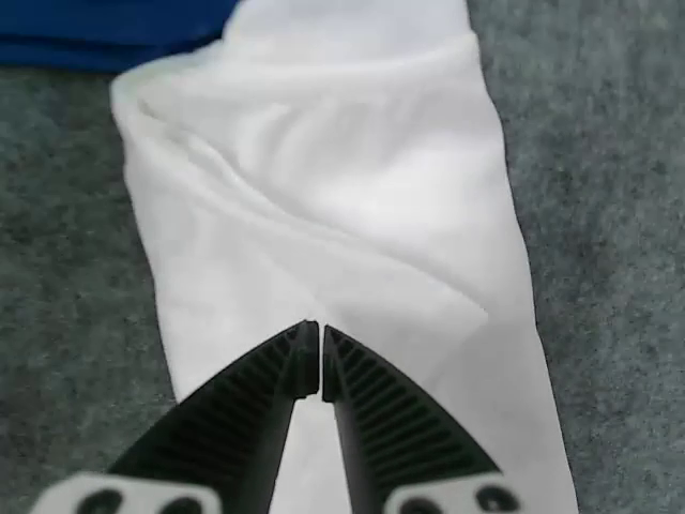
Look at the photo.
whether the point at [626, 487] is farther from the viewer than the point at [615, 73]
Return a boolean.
true
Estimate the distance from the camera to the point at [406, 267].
0.153 meters
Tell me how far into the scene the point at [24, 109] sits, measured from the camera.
0.138 meters
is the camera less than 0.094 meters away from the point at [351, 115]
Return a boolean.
false
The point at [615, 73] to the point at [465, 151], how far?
0.053 meters
